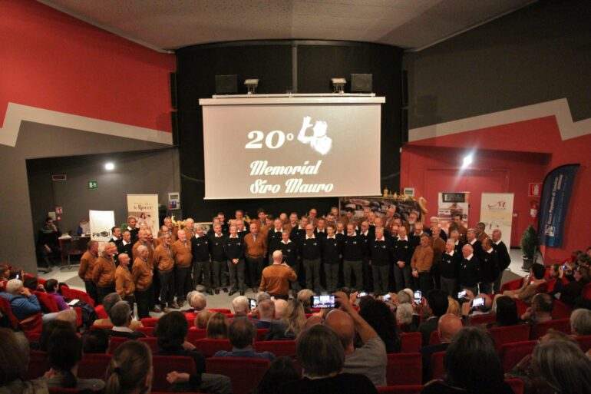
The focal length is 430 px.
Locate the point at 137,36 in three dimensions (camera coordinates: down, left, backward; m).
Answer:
(-3.51, 3.45, -9.48)

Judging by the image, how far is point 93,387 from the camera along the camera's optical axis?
2.40 m

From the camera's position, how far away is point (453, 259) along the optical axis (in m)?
6.80

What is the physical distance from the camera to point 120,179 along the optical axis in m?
10.5

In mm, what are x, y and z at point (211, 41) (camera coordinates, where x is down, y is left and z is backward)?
(-3571, 1936, -9984)

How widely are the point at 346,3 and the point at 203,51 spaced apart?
3.86 meters

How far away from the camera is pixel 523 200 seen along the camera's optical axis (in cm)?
1038

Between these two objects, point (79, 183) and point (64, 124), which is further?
point (79, 183)

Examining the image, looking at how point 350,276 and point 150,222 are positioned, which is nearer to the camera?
point 350,276

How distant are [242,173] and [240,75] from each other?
2339 mm

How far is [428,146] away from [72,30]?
8312 millimetres

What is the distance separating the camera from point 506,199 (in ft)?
32.7

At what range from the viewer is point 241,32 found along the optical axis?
9.40 meters

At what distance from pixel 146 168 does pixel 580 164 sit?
30.3 feet

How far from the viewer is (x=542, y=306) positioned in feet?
13.1

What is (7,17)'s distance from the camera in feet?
23.8

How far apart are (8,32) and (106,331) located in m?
6.35

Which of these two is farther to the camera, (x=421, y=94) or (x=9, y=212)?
(x=421, y=94)

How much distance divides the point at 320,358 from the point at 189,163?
30.7 ft

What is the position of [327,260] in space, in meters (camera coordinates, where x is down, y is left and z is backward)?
(1.15, -0.58, -7.83)

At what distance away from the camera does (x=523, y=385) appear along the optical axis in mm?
2672
